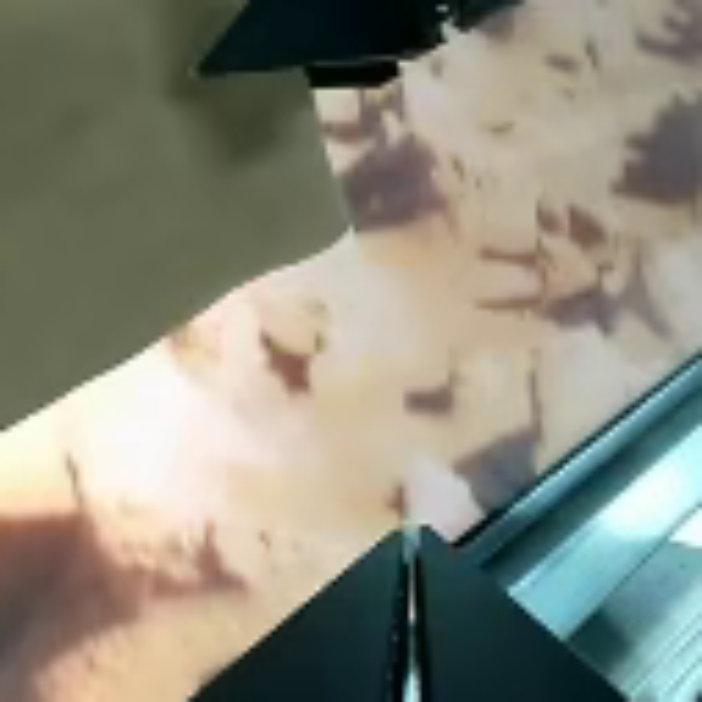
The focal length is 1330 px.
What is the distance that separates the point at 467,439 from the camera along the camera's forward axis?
2.026ft

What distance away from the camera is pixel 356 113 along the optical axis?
0.588 meters

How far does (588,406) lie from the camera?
2.248 feet

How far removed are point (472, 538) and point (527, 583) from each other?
39 millimetres

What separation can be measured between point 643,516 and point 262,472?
0.271m

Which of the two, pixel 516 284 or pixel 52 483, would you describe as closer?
pixel 52 483

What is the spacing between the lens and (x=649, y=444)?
738 millimetres

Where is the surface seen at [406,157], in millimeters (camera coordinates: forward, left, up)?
(607, -25, 88)

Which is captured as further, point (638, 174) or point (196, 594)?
point (638, 174)

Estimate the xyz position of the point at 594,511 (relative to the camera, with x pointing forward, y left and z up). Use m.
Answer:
(0.686, -0.127, -0.084)

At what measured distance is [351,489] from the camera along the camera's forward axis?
55.9 cm

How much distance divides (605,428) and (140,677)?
317 millimetres

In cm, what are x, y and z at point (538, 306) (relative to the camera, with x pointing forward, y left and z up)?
(66.2, -9.4, 2.2)

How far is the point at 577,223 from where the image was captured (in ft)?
2.268

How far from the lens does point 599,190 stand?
70.9cm

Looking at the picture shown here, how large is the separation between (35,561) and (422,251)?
0.776 feet

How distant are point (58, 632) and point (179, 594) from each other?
5.1 centimetres

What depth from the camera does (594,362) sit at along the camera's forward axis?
0.685m

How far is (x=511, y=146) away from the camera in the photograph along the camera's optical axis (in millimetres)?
660

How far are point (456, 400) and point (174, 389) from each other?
0.526ft

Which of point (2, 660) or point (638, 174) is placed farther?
point (638, 174)
